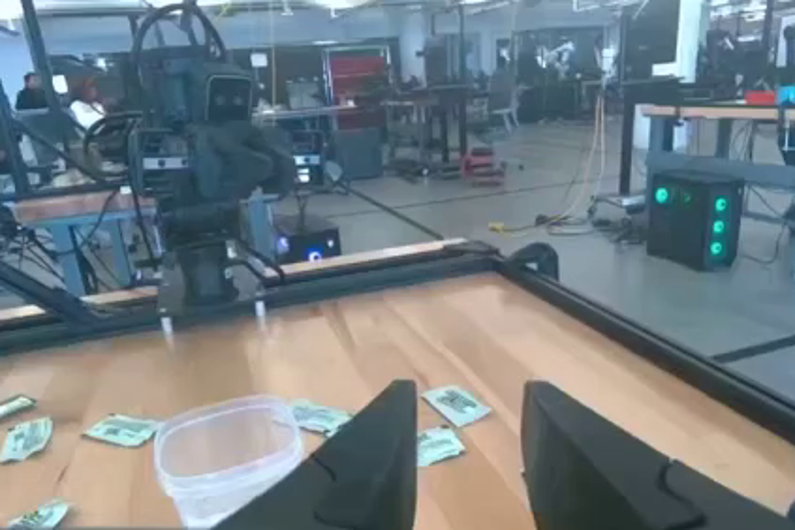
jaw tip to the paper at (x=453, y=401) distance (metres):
0.390
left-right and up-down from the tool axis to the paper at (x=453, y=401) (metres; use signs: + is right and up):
(0.022, -0.179)
